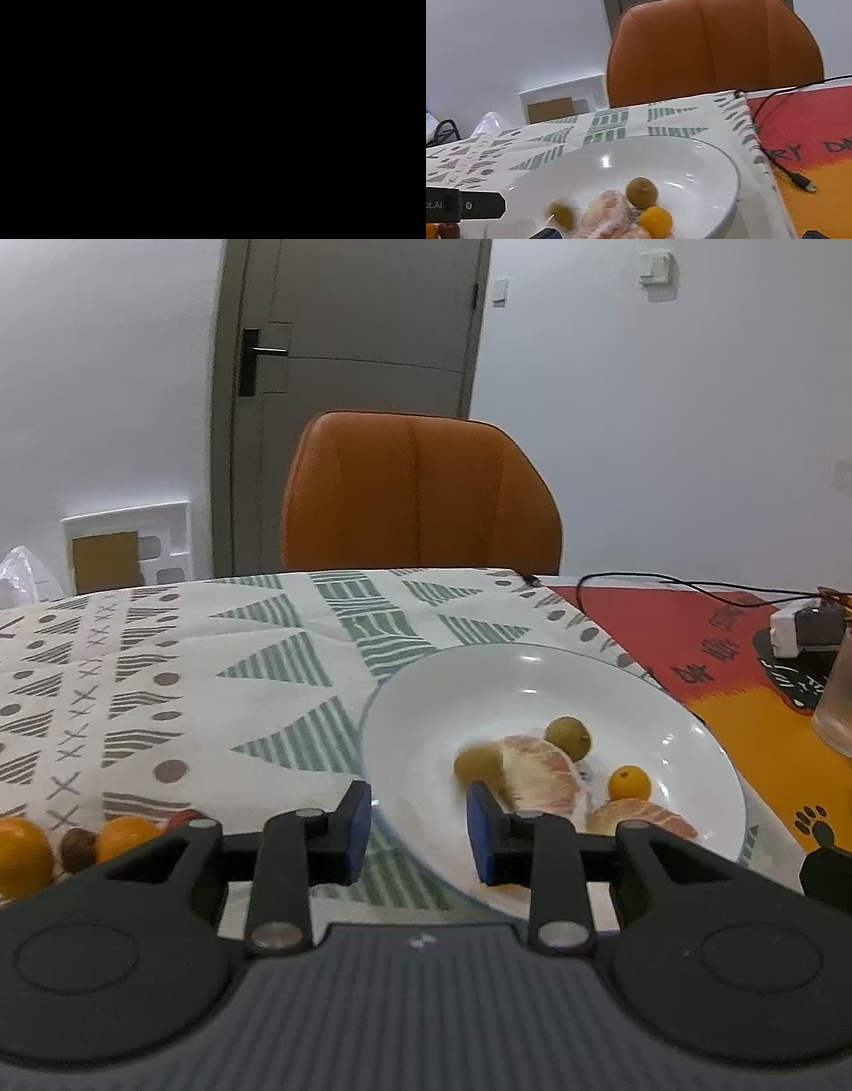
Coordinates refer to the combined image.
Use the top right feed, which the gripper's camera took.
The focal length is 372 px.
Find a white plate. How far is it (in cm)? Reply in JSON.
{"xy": [718, 164], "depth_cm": 31.1}
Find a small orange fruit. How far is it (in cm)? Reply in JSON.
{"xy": [657, 222], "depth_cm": 26.9}
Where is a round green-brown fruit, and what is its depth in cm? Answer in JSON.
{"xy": [641, 191], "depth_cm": 30.9}
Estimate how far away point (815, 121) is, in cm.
45.1
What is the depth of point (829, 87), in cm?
56.3
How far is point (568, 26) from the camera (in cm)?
169.8
